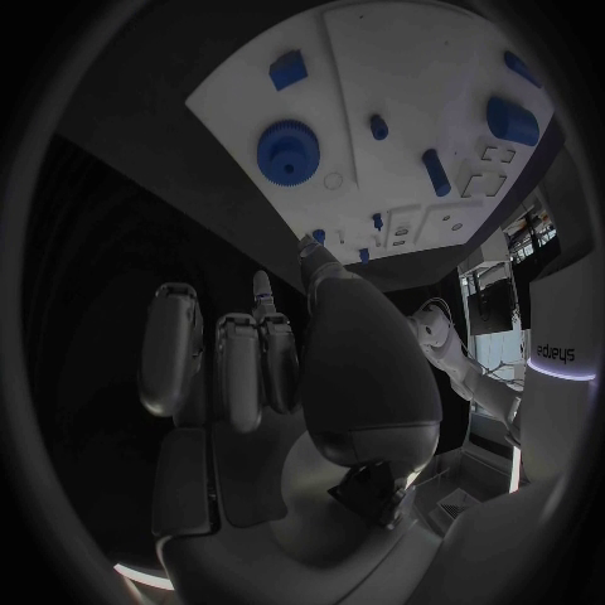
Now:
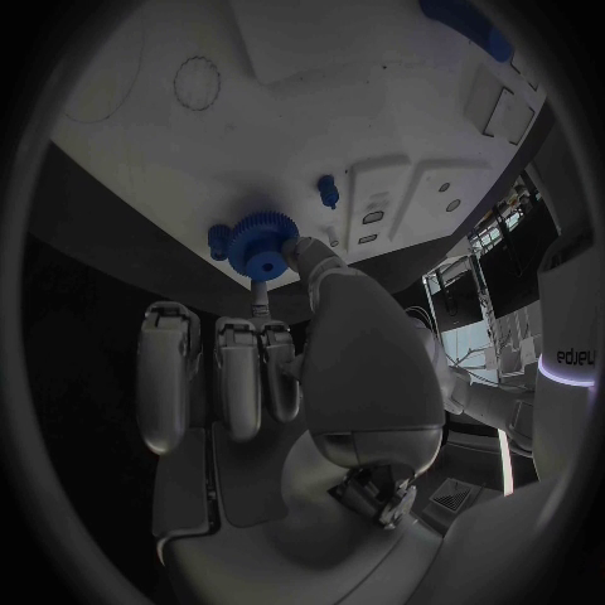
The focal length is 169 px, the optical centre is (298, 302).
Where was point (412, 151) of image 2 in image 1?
[423, 202]
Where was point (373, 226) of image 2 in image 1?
[402, 236]
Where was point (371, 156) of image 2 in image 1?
[400, 206]
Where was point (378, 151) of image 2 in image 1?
[404, 204]
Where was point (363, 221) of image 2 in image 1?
[395, 234]
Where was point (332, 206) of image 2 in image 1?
[378, 228]
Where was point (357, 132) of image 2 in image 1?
[393, 198]
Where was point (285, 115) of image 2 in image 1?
[363, 193]
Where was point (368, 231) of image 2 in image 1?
[399, 239]
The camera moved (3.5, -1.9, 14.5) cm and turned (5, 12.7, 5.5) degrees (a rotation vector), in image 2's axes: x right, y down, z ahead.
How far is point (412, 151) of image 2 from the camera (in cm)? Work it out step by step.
Match in image 1: (423, 202)
Lens distortion: too large to triangulate
Estimated depth: about 9.7 cm
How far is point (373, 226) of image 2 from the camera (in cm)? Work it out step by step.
Match in image 1: (402, 236)
Lens distortion: too large to triangulate
Estimated depth: about 17.2 cm
